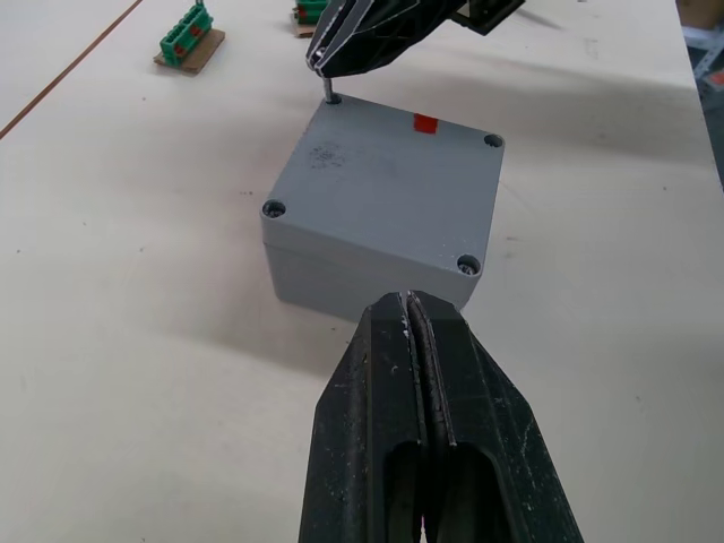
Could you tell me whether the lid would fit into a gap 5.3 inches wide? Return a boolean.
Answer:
True
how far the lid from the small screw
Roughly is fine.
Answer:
2 inches
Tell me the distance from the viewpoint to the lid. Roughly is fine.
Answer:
6 inches
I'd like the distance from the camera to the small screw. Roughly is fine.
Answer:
7 inches
